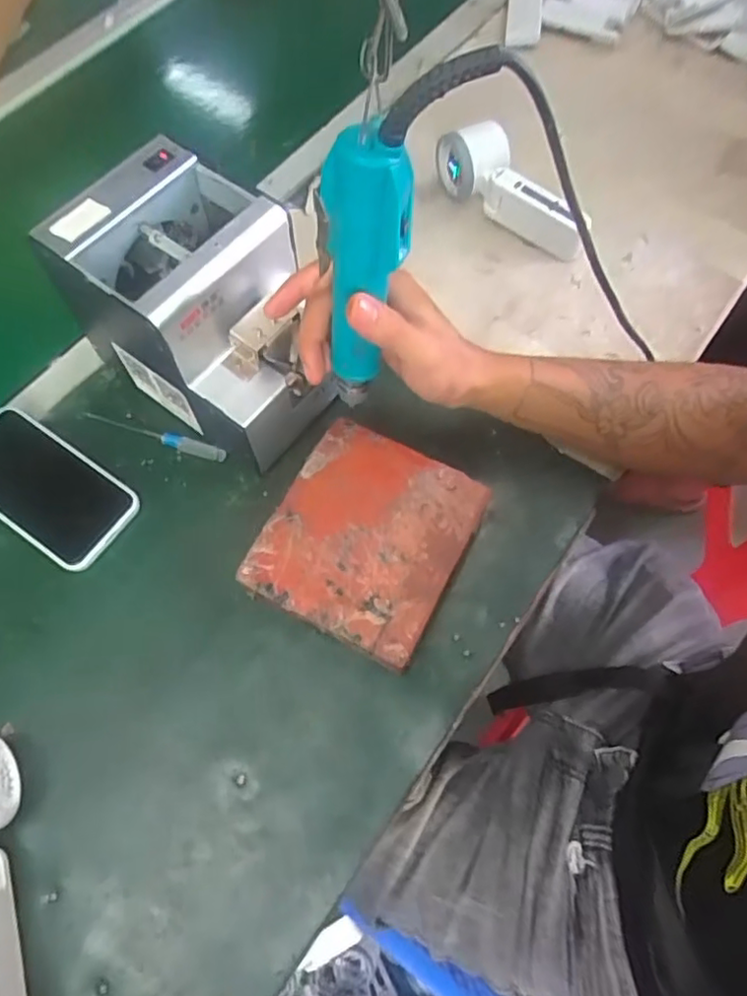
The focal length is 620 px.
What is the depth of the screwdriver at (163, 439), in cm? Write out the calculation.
Edge pixels: (84, 415), (226, 456)
Actual span parallel to the image plane: about 12.0 cm
Span in pixels = sqrt((226 - 84)^2 + (456 - 415)^2) = 148 px
Distance from the camera = focal length * actual span / span in pixels = 620 * 12.0 / 148 = 50.3 cm
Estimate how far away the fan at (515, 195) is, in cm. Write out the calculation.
Edge pixels: (452, 131), (564, 262)
Actual span parallel to the image plane: about 16.3 cm
Span in pixels = sqrt((564 - 452)^2 + (262 - 131)^2) = 172 px
Distance from the camera = focal length * actual span / span in pixels = 620 * 16.3 / 172 = 58.8 cm
